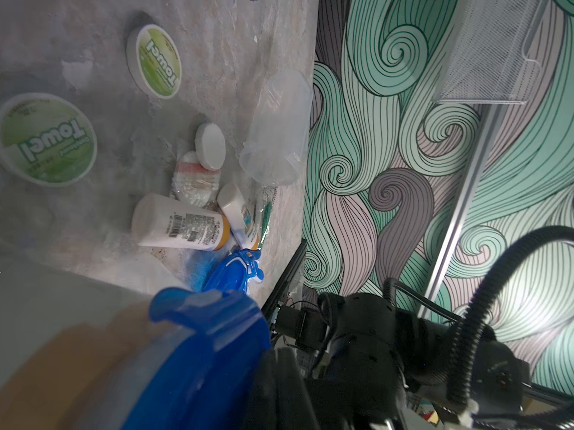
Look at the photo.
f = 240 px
- Tell me if the spot at pixel [543, 152] is nearer to the camera than 1000 millimeters. Reply YES or NO.
- YES.
- What's the camera depth reading for the spot at pixel [248, 104], in millimeters?
- Approx. 320 millimeters.
- Is the spot at pixel [148, 44] more than 80 millimeters from where the picture was taken? Reply YES or NO.
- YES.
- Determine whether the spot at pixel [531, 28] is located at a distance greater than 400 millimeters from the camera. Reply YES or NO.
- YES.
- Is the gap between the camera and the spot at pixel [29, 240] smaller than 200 millimeters? Reply YES or NO.
- YES.
- Depth reading at the spot at pixel [517, 104], in millimeters?
- Approx. 585 millimeters.
